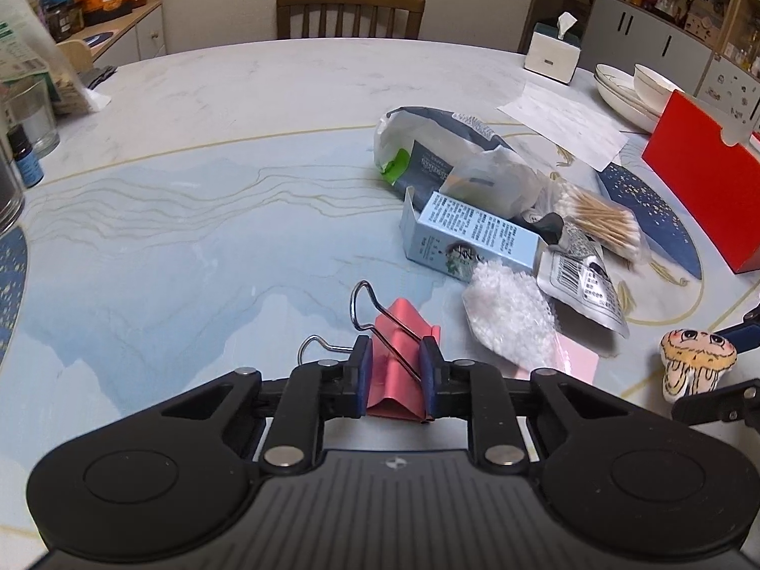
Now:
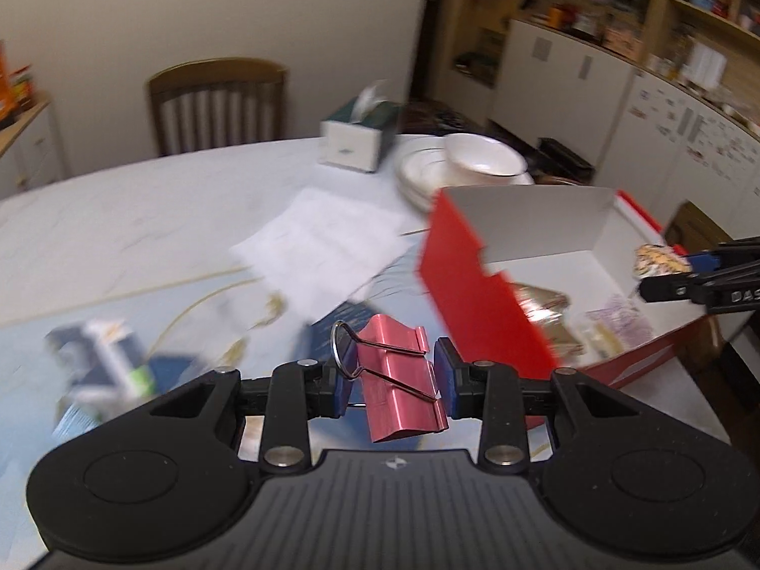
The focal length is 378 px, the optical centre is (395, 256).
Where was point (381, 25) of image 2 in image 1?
out of view
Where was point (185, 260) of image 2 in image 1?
[457, 108]
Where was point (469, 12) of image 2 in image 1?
out of view
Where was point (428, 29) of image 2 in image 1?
out of view
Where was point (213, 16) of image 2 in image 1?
out of view
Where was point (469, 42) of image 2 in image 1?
[552, 9]
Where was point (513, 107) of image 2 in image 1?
hidden
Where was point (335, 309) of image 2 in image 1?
[607, 165]
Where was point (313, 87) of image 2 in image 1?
[439, 23]
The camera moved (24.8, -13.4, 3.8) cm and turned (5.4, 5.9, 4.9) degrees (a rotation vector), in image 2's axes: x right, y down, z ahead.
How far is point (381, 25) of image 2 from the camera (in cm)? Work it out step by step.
Same point in image 1: out of view, so can't triangulate
Depth by eye ≈ 113.2 cm
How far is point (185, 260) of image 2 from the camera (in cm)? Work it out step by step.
Same point in image 1: (457, 108)
Lens distortion: too large to triangulate
Depth by eye ≈ 37.3 cm
